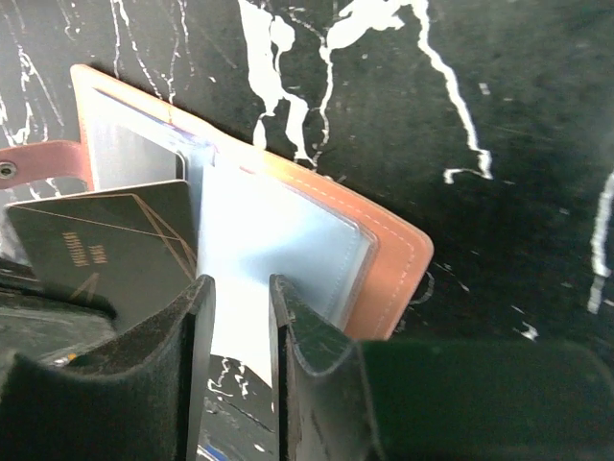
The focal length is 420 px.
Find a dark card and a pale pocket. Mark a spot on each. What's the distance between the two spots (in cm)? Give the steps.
Dark card: at (107, 252), depth: about 14.1 cm
Pale pocket: at (285, 230), depth: about 13.5 cm
Offset across the image: about 6.0 cm
Depth offset = 14.1 - 13.5 = 0.6 cm
Distance = sqrt(offset across the image^2 + depth offset^2) = sqrt(6.0^2 + 0.6^2) = 6.0 cm
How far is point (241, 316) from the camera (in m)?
0.168
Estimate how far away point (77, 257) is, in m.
0.137
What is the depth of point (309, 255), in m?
0.133
